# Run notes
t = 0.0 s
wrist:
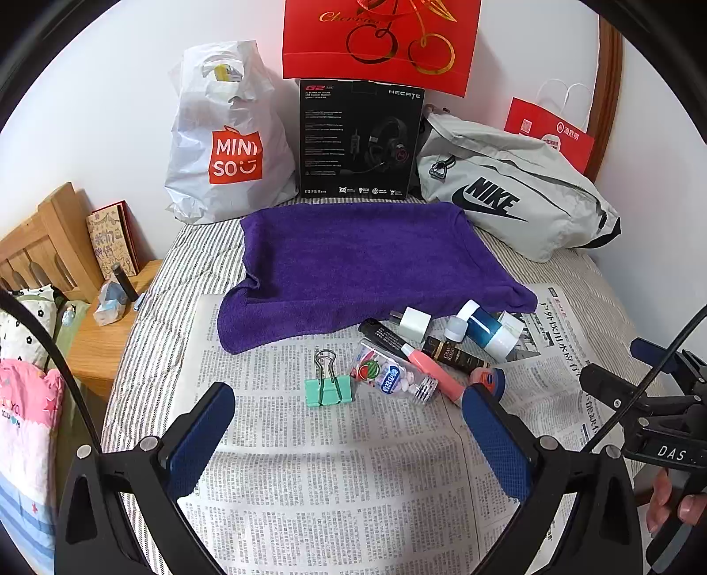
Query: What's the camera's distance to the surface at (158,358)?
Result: 0.253 metres
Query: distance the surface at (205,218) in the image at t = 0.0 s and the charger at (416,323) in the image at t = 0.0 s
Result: 0.397 metres
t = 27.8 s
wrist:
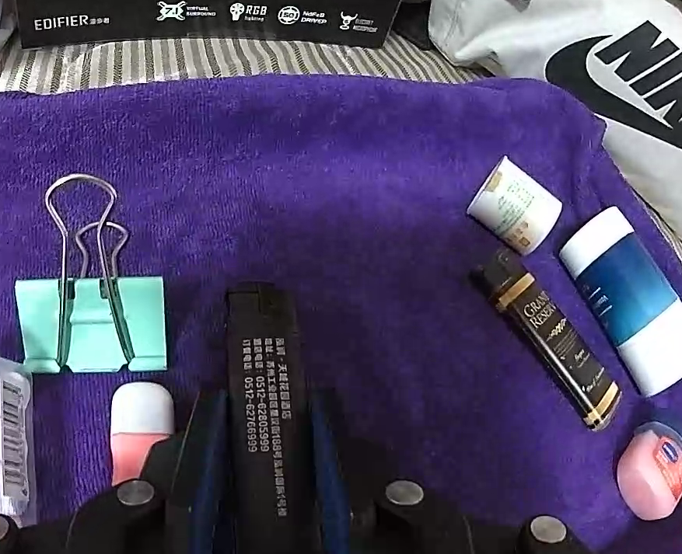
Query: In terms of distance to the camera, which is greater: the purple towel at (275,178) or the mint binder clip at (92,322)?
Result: The purple towel
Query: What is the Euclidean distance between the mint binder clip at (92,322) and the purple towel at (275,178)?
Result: 0.087 metres
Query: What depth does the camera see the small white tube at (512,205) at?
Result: 0.178 metres
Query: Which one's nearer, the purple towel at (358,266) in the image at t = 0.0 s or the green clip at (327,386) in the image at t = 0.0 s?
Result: The green clip
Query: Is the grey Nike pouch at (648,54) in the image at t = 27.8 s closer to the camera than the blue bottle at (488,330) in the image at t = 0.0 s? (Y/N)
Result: Y
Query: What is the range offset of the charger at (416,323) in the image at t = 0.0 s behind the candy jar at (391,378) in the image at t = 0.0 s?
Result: 0.044 metres
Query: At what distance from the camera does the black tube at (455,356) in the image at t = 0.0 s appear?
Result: 0.270 metres
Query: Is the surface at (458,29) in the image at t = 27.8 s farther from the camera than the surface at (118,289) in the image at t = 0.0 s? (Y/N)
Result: N
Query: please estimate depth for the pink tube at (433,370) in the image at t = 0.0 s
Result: 0.247 metres
